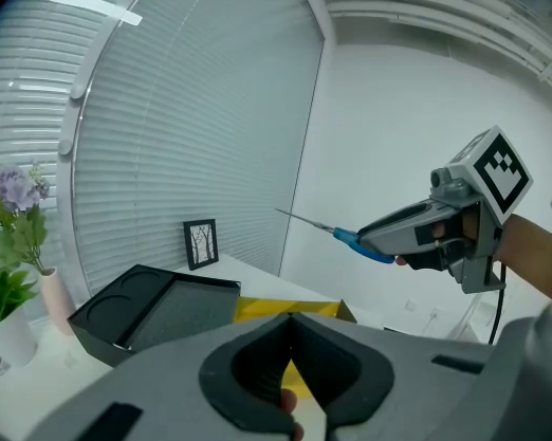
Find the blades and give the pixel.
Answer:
(312, 222)

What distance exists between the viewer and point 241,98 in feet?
1.787

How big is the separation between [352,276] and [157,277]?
42.31 inches

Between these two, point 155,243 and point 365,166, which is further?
point 365,166

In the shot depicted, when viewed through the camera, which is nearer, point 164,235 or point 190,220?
point 164,235

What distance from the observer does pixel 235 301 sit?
28.1cm

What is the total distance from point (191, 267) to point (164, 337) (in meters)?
0.315

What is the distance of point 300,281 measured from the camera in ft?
3.794

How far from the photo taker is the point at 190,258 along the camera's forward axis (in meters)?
0.466

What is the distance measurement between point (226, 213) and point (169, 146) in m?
0.326

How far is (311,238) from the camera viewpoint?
3.603ft

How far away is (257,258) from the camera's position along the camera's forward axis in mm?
921

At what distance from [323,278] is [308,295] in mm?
706

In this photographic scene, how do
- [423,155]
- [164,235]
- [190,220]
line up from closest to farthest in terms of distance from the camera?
[164,235] < [190,220] < [423,155]

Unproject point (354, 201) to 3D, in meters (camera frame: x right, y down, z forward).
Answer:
(0.500, -0.129, 0.951)

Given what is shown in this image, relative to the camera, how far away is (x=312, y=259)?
1104 millimetres

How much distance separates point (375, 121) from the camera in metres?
0.852

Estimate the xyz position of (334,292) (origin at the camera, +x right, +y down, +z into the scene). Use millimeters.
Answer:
(424, 519, 1038)
